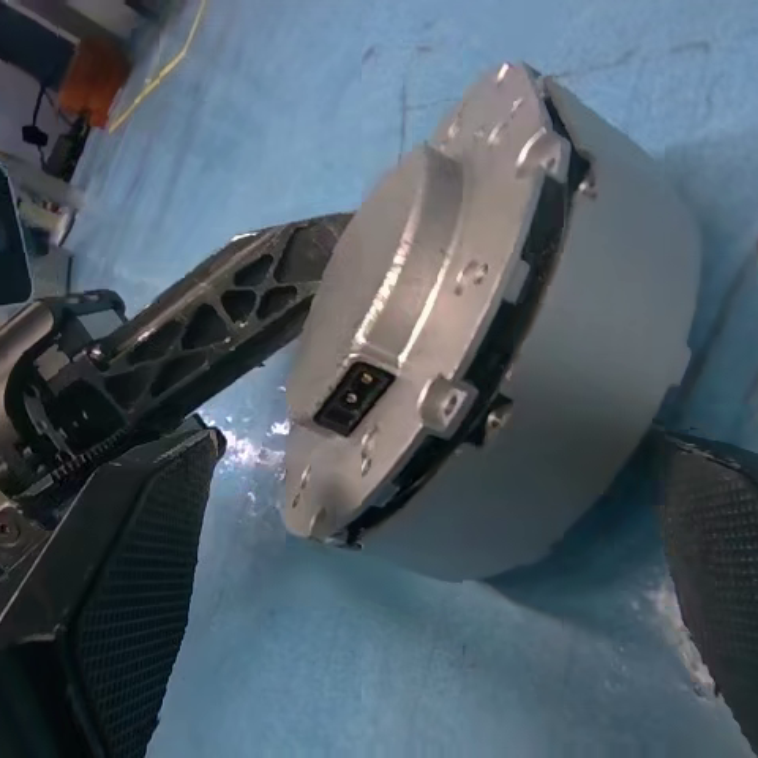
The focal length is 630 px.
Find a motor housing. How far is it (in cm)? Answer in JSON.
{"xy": [599, 300], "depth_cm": 7.8}
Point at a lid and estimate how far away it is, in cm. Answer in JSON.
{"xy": [400, 332], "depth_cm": 8.4}
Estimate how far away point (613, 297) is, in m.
0.08
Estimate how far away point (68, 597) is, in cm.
6.1
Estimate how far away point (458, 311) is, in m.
0.08
